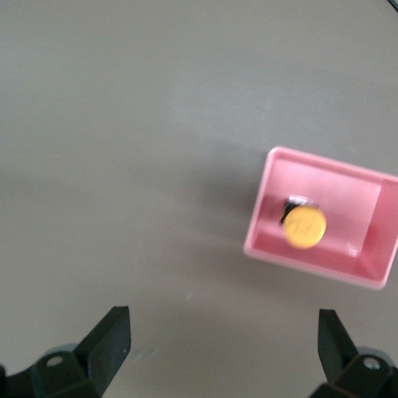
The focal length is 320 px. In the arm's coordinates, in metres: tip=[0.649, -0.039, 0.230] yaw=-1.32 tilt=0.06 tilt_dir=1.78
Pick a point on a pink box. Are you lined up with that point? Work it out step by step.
Pink box: at (391, 224)
Spot straight below the gripper: (246, 241)
Error right in the picture ~ 0.151 m
Error up in the picture ~ 0.012 m
Picture right, in the arm's axes = (cos(yaw), sin(yaw)) = (cos(-1.32), sin(-1.32)) = (0.248, -0.969)
Picture up, in the arm's axes = (-sin(yaw), cos(yaw)) = (0.969, 0.248)
Move = error right * picture right + error up * picture up = 0.151 * (0.248, -0.969) + 0.012 * (0.969, 0.248) = (0.049, -0.143) m
Goal = tip + move = (0.649, -0.039) + (0.049, -0.143) = (0.698, -0.182) m
Distance to move = sqrt(0.049**2 + (-0.143)**2) = 0.151 m
Lined up (within 0.02 m)? 0.151 >= 0.02, so no
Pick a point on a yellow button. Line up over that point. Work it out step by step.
Yellow button: at (302, 227)
Spot straight below the gripper: (246, 241)
Error right in the picture ~ 0.055 m
Error up in the picture ~ 0.017 m
Picture right, in the arm's axes = (cos(yaw), sin(yaw)) = (cos(-1.32), sin(-1.32)) = (0.248, -0.969)
Picture up, in the arm's axes = (-sin(yaw), cos(yaw)) = (0.969, 0.248)
Move = error right * picture right + error up * picture up = 0.055 * (0.248, -0.969) + 0.017 * (0.969, 0.248) = (0.030, -0.049) m
Goal = tip + move = (0.649, -0.039) + (0.030, -0.049) = (0.679, -0.088) m
Distance to move = sqrt(0.030**2 + (-0.049)**2) = 0.057 m
Lined up to begin with (within 0.02 m)? 0.057 >= 0.02, so no
